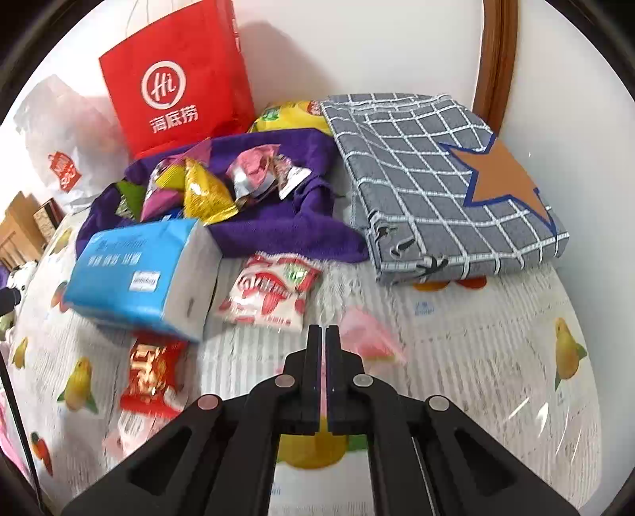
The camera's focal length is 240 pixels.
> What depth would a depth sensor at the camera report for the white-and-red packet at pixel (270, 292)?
~17.3 centimetres
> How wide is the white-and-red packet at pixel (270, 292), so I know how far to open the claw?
~5.6 centimetres
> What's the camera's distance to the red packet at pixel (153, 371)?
~12.9 centimetres
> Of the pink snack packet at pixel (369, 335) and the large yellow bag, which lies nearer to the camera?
The pink snack packet
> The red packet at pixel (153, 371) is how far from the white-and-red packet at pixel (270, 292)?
~10.7 centimetres
